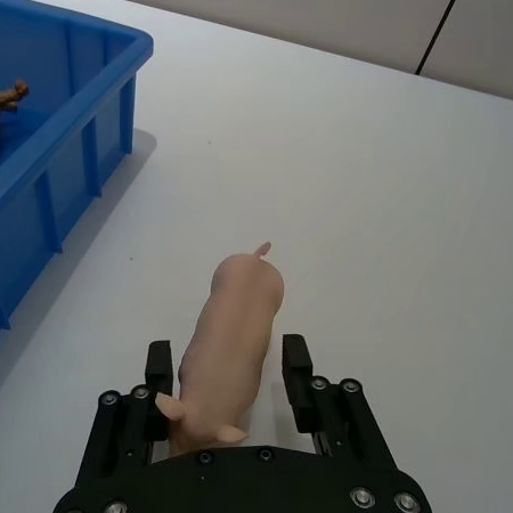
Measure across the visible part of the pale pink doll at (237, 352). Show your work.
Physical size: about 2.8 cm
Opposite edges: (190, 339), (264, 360)
Size in pixels = sqrt((264 - 190)^2 + (360 - 339)^2) = 77 px
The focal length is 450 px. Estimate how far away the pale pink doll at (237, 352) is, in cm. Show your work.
Depth = focal length * physical size / size in pixels = 450 * 2.8 / 77 = 16.4 cm
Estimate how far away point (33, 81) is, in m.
0.286
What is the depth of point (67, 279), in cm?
21.9
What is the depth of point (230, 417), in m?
0.145
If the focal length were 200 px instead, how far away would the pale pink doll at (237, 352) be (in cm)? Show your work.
Depth = focal length * physical size / size in pixels = 200 * 2.8 / 77 = 7.3 cm
